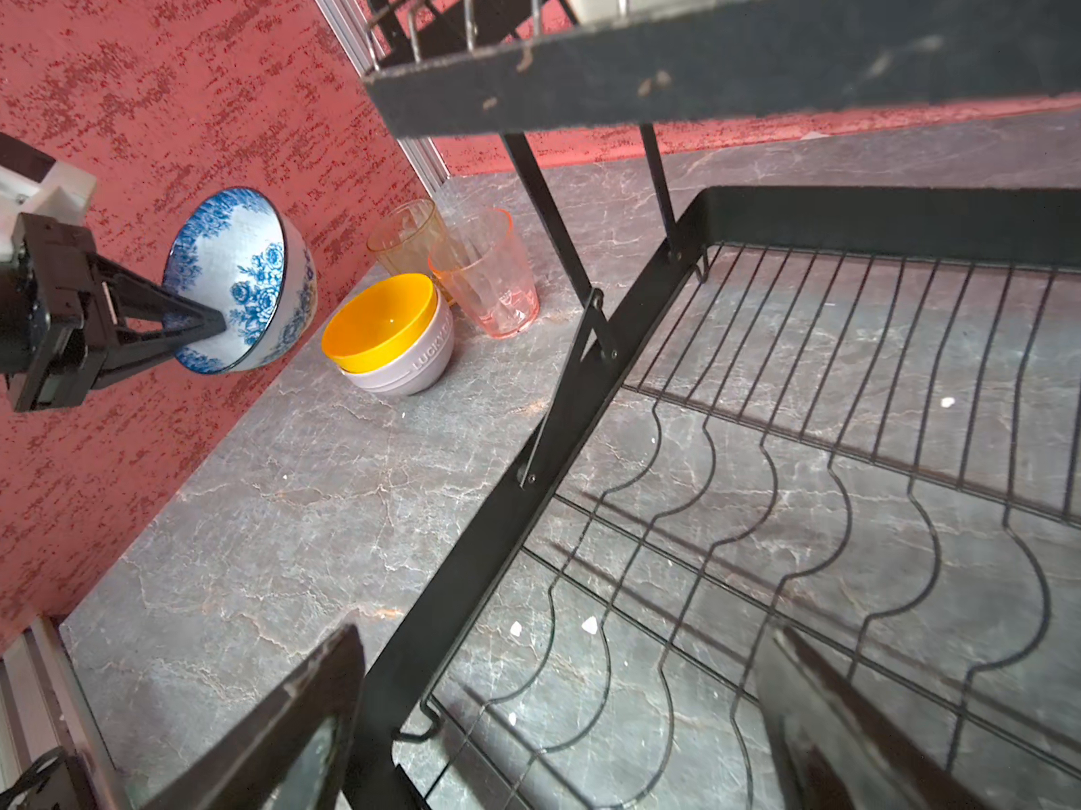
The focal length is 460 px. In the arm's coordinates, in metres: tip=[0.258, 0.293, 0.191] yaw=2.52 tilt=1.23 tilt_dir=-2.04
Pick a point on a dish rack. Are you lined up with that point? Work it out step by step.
Dish rack: at (965, 210)
Where the gripper would land if lowered straight down: (695, 750)
Offset right in the picture ~ 0.212 m
Offset up in the picture ~ 0.223 m
Picture right, in the arm's axes = (cos(yaw), sin(yaw)) = (cos(2.52), sin(2.52)) = (-0.813, 0.582)
Picture up, in the arm's axes = (-sin(yaw), cos(yaw)) = (-0.582, -0.813)
Move = offset right * picture right + offset up * picture up = 0.212 * (-0.813, 0.582) + 0.223 * (-0.582, -0.813) = (-0.302, -0.058) m
Goal = tip + move = (0.258, 0.293) + (-0.302, -0.058) = (-0.044, 0.235) m
Distance to move = sqrt((-0.302)**2 + (-0.058)**2) = 0.308 m
Lined up (within 0.02 m)? 0.308 >= 0.02, so no
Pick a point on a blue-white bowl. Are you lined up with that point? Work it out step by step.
Blue-white bowl: at (229, 274)
Where the gripper would land if lowered straight down: (695, 750)
Offset right in the picture ~ -0.252 m
Offset up in the picture ~ 0.260 m
Picture right, in the arm's axes = (cos(yaw), sin(yaw)) = (cos(2.52), sin(2.52)) = (-0.813, 0.582)
Picture up, in the arm's axes = (-sin(yaw), cos(yaw)) = (-0.582, -0.813)
Move = offset right * picture right + offset up * picture up = -0.252 * (-0.813, 0.582) + 0.260 * (-0.582, -0.813) = (0.054, -0.358) m
Goal = tip + move = (0.258, 0.293) + (0.054, -0.358) = (0.312, -0.065) m
Distance to move = sqrt(0.054**2 + (-0.358)**2) = 0.362 m
Lined up (within 0.02 m)? 0.362 >= 0.02, so no
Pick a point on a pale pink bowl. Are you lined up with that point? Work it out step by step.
Pale pink bowl: at (418, 365)
Where the gripper would land if lowered straight down: (695, 750)
Offset right in the picture ~ -0.175 m
Offset up in the picture ~ 0.258 m
Picture right, in the arm's axes = (cos(yaw), sin(yaw)) = (cos(2.52), sin(2.52)) = (-0.813, 0.582)
Picture up, in the arm's axes = (-sin(yaw), cos(yaw)) = (-0.582, -0.813)
Move = offset right * picture right + offset up * picture up = -0.175 * (-0.813, 0.582) + 0.258 * (-0.582, -0.813) = (-0.008, -0.312) m
Goal = tip + move = (0.258, 0.293) + (-0.008, -0.312) = (0.250, -0.019) m
Distance to move = sqrt((-0.008)**2 + (-0.312)**2) = 0.312 m
Lined up (within 0.02 m)? 0.312 >= 0.02, so no
